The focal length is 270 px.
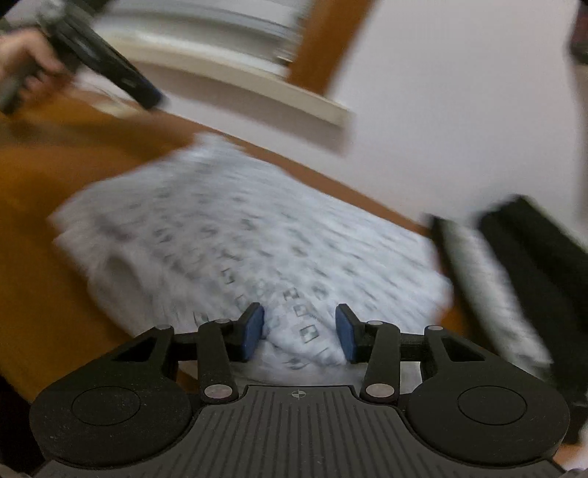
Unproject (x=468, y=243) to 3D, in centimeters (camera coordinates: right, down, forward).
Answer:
(25.3, -1.5, 35.1)

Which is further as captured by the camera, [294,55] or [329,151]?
[329,151]

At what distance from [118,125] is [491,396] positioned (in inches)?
18.64

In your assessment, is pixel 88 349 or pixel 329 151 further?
pixel 329 151

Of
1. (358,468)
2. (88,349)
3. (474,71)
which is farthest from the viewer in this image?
(474,71)

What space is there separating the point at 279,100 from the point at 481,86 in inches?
12.98

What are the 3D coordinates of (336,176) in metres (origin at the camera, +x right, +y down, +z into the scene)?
(0.064, -0.130, 0.446)

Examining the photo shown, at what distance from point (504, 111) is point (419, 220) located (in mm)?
255

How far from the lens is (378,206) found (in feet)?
1.404

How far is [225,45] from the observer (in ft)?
1.334

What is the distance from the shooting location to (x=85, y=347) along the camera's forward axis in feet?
0.363

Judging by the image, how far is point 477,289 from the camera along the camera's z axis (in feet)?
0.938

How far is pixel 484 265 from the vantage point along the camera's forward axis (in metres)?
0.309

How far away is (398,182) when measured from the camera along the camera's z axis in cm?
42.5

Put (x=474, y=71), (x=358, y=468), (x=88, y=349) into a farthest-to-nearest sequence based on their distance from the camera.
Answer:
(x=474, y=71) > (x=88, y=349) > (x=358, y=468)

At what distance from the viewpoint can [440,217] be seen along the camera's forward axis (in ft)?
1.416

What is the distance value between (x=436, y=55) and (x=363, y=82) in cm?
13.3

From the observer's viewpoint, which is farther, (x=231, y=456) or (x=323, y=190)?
(x=323, y=190)

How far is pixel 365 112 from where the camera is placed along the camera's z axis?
37.9 centimetres

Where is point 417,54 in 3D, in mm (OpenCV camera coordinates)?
(184, -306, 309)

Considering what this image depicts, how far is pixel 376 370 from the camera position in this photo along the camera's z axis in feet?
0.217

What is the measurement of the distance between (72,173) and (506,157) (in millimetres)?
615
